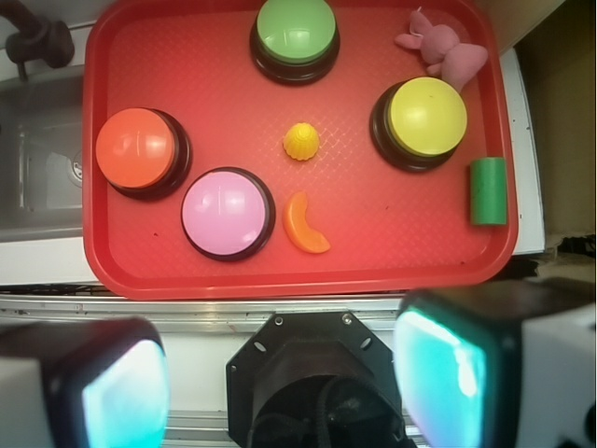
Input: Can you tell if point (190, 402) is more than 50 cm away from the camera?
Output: no
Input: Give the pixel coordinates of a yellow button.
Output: (426, 116)
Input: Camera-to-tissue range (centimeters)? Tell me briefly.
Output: I can't spot any tissue.
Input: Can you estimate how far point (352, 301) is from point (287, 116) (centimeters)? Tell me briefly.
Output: Straight line: 18.6 cm.
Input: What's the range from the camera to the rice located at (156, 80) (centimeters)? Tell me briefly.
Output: The camera can't see the rice from here.
